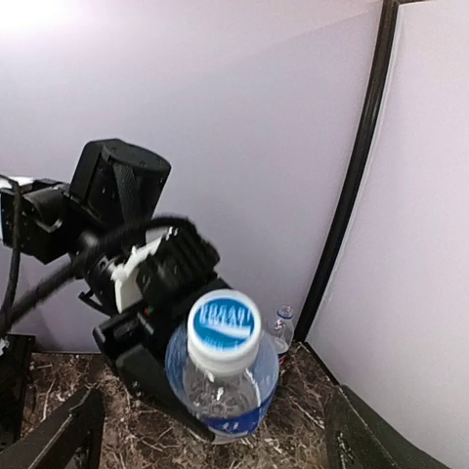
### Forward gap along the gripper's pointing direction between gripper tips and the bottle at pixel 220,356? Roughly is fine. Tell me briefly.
Approx. 0.03 m.

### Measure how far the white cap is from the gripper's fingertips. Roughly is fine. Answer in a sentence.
That's about 0.04 m.

